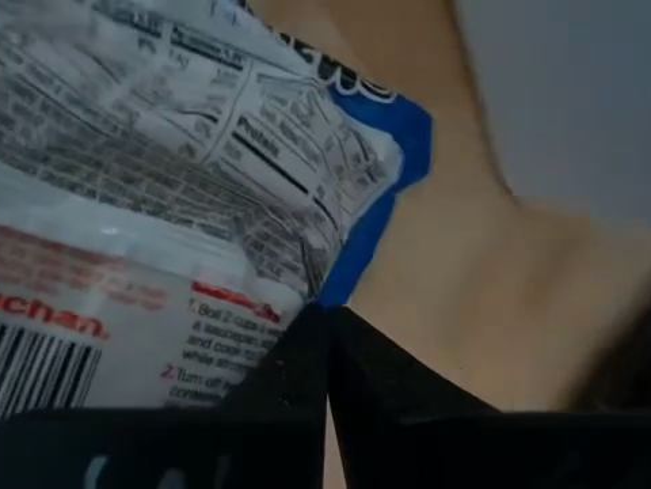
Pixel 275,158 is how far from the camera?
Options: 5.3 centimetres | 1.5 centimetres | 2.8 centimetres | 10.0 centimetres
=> 10.0 centimetres
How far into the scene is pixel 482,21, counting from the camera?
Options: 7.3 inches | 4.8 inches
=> 4.8 inches
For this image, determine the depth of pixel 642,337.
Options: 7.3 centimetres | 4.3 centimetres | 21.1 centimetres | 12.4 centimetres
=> 21.1 centimetres
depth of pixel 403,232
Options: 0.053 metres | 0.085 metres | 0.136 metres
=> 0.136 metres
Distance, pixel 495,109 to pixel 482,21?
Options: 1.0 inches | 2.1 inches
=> 1.0 inches
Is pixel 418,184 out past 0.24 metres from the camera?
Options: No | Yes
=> No
